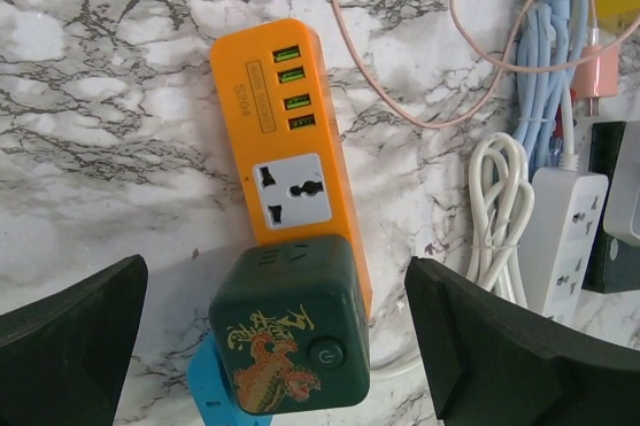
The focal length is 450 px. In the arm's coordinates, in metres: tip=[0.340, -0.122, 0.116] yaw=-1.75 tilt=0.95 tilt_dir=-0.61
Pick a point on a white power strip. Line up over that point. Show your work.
White power strip: pixel (555, 246)
Where the gripper would land: (190, 240)
Gap right in the picture ≈ 0.252 m
Gap up in the picture ≈ -0.015 m
Picture right, in the arm's axes = (cos(yaw), sin(yaw)) = (cos(-1.75), sin(-1.75)) = (-0.178, -0.984)
Picture up, in the arm's axes = (-sin(yaw), cos(yaw)) = (0.984, -0.178)
Move = gap right · picture right + gap up · picture up = 0.252 · (-0.178, -0.984) + (-0.015) · (0.984, -0.178) = (-0.060, -0.245) m
Goal = tip + move = (0.340, -0.122) + (-0.060, -0.245) = (0.280, -0.367) m
Length of the move = √((-0.060)² + (-0.245)²) = 0.252 m
Already lined up (within 0.02 m)? 0.252 ≥ 0.02, so no
